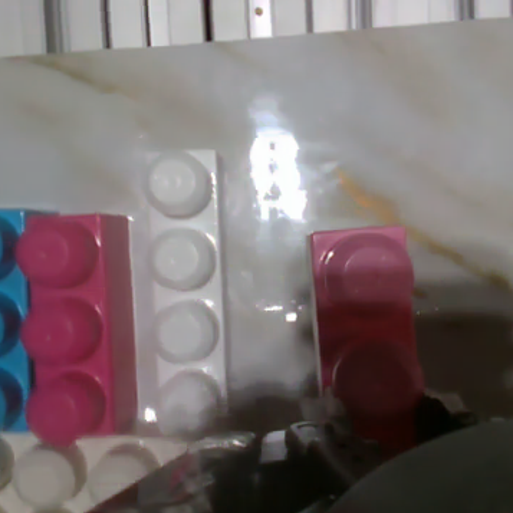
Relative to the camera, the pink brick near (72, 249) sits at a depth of 25 cm.
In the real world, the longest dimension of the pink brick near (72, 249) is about 8 cm.
